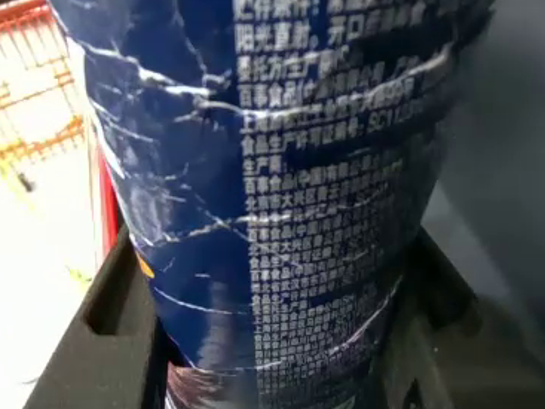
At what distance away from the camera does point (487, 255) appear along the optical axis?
211mm

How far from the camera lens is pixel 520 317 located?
0.192 meters

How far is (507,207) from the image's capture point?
225mm

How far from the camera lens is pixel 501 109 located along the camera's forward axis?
268 millimetres

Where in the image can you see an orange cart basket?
[6, 63]

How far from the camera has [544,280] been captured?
0.202 m

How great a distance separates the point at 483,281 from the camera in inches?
8.01

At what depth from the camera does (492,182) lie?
235mm

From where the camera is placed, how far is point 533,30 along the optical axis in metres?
0.314
